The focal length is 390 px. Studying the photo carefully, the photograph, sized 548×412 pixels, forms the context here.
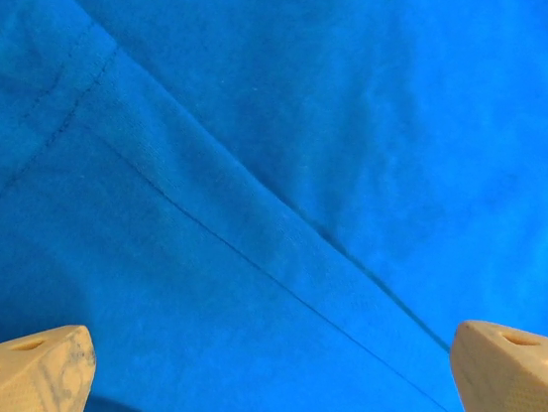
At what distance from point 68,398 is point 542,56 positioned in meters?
0.191

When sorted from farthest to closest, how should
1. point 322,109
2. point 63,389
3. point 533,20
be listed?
point 533,20, point 322,109, point 63,389

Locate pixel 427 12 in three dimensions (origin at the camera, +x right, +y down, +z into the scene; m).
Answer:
(0.049, -0.062, 0.124)

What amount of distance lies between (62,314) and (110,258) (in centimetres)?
1.8

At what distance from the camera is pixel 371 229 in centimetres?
13.1

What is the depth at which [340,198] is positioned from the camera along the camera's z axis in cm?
12.2

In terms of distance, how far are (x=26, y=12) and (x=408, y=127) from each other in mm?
110

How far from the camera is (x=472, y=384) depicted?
87mm

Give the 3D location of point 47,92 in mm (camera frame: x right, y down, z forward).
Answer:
(-51, -25, 85)

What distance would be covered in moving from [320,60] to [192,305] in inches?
3.06

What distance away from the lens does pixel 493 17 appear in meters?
0.137

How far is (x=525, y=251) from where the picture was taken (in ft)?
0.562

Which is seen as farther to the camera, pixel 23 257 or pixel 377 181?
pixel 377 181

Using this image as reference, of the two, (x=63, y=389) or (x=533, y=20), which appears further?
(x=533, y=20)

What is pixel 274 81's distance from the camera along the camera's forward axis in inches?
4.11

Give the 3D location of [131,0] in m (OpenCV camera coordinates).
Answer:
(-0.033, -0.048, 0.088)

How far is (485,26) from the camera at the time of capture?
13.6 cm

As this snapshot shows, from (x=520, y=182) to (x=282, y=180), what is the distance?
0.109 metres

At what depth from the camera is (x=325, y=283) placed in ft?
0.411

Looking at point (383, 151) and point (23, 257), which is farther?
point (383, 151)

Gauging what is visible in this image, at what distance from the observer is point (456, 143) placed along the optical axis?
0.141 m

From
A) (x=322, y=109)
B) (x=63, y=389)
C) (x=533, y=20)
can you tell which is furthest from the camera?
(x=533, y=20)
